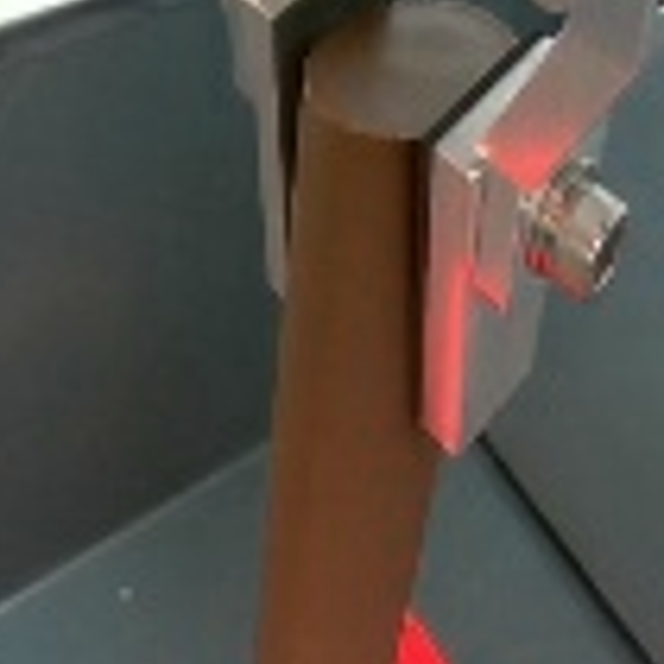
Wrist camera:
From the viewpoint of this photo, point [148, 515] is 39.7 centimetres away.
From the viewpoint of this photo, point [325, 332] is 13.4 centimetres away.
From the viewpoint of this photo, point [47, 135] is 32.9 centimetres away.
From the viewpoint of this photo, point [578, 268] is 11.6 centimetres away.
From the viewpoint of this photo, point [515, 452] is 41.6 centimetres away.
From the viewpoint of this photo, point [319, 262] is 13.0 centimetres away.
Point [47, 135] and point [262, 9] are 21.8 centimetres apart.
